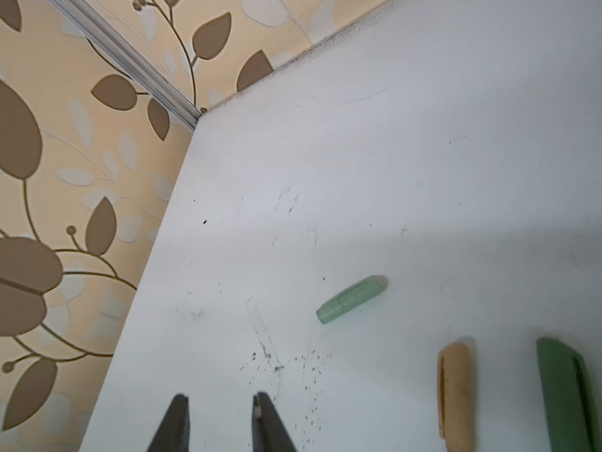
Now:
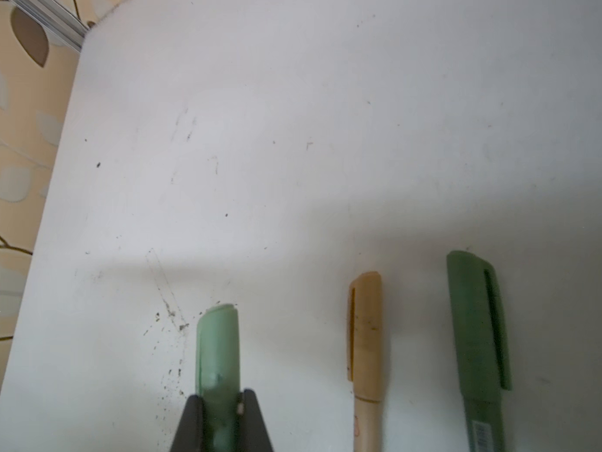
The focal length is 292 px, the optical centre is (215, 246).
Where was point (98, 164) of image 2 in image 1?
[204, 221]
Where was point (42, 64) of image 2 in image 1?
[163, 138]
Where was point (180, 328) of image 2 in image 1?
[275, 369]
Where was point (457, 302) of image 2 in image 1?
[546, 379]
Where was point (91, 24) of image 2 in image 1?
[204, 110]
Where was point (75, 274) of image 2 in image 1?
[176, 309]
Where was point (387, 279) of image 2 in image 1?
[475, 351]
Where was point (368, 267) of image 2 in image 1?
[459, 340]
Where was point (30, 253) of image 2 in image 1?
[134, 286]
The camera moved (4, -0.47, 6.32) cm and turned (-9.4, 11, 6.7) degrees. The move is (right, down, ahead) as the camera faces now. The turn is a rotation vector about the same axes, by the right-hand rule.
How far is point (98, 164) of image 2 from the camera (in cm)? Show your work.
Same point in image 1: (204, 221)
Lens distortion: small
With the camera's turn undone = (204, 221) rotated by (9.4, -11, -6.7) degrees = (140, 175)
Shift in x = 140 - 98 = 42 px
Pixels from centre = 140 - 215 = -75 px
Depth = (focal length · move right - pixels from centre · move ahead) / shift = (292 · 4 - (-75) · 6.32) / 42 = (1168 - (-474)) / 42 = 1642 / 42 = 39.1 cm
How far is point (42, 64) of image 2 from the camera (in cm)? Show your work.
Same point in image 1: (163, 138)
Lens distortion: small, but non-square pixels can throw off triangulation
Depth ≈ 53.0 cm
